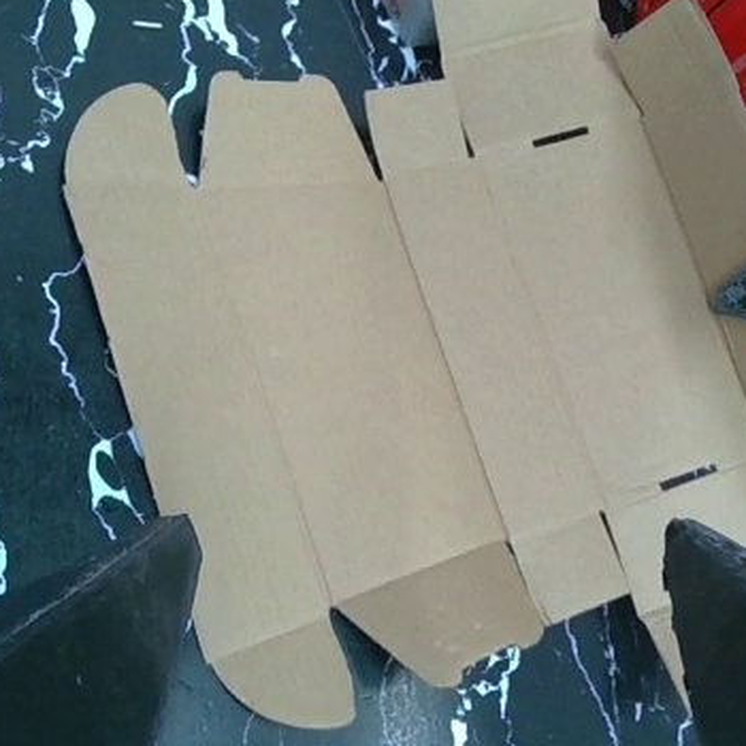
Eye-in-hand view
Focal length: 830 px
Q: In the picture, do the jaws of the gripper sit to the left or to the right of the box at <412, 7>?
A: right
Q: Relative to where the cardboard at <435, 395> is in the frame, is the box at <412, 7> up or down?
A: up
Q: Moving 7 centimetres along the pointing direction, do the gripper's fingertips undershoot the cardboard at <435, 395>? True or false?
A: true
